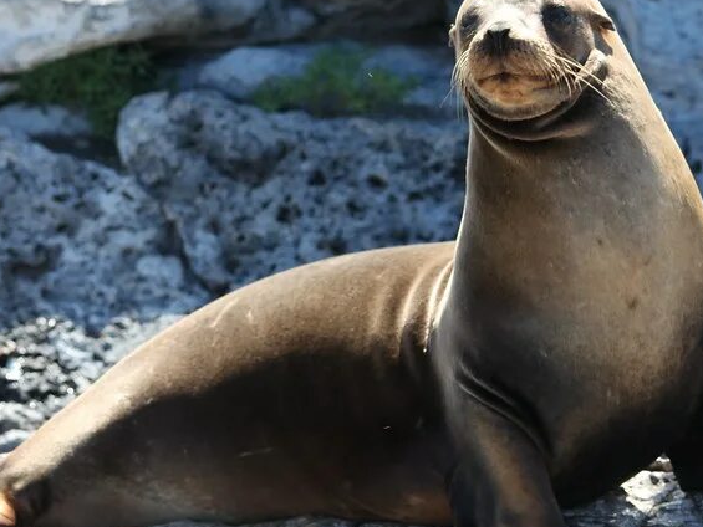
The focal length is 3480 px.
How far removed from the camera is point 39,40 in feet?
51.6

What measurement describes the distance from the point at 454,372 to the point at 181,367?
1610 millimetres

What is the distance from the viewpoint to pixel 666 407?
8.84 meters

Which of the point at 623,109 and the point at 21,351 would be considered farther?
the point at 21,351

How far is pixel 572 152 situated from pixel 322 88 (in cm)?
713

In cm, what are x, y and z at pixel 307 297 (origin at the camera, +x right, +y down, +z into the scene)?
(-13, 10, 1014)

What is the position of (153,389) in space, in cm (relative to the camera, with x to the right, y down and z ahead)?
(-59, 38, 1045)

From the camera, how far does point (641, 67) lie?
15.9 m

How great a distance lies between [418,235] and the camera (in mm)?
15046

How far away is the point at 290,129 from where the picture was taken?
15.4 metres

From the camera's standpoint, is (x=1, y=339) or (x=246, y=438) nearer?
(x=246, y=438)

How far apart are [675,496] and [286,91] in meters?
6.54

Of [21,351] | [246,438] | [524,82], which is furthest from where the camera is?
[21,351]

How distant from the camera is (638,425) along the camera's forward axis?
8803 mm

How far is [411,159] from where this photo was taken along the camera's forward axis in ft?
50.3

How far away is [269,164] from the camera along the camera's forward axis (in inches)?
603

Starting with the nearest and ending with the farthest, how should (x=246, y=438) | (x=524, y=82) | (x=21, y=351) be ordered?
(x=524, y=82) < (x=246, y=438) < (x=21, y=351)

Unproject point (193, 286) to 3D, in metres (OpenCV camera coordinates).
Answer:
(-0.68, 0.10, 14.87)

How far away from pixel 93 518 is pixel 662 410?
7.53 feet

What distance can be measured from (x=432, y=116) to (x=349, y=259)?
5.42m

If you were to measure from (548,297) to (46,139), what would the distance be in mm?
7337

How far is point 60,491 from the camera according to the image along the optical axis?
10497 millimetres

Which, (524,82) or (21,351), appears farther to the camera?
(21,351)
